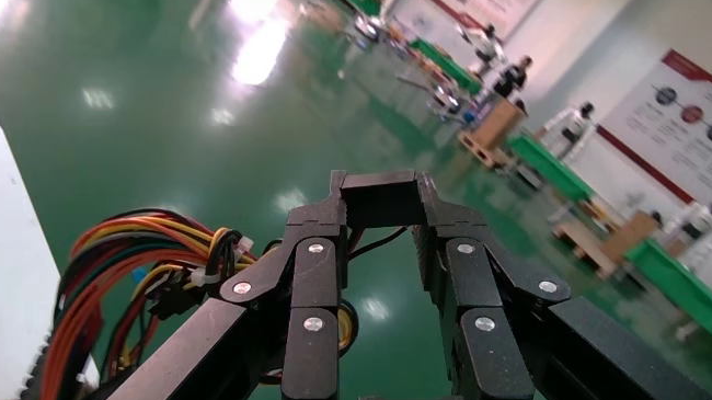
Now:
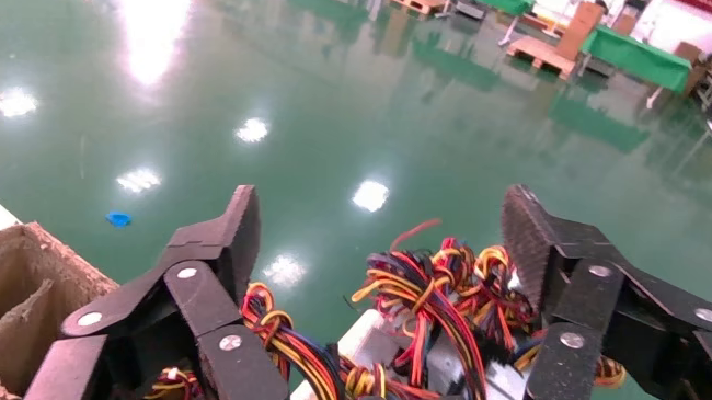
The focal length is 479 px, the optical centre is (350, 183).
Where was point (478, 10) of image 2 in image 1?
[537, 179]
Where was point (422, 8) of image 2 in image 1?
[486, 160]
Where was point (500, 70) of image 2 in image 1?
[540, 243]
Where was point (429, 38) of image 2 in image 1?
[483, 189]
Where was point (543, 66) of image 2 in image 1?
[584, 258]
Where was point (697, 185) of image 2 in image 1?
out of view
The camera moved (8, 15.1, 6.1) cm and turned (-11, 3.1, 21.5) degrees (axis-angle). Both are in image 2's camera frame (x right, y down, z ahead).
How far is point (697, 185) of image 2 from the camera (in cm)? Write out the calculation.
In image 1: out of view, so can't triangulate
Depth by eye ≈ 361.7 cm
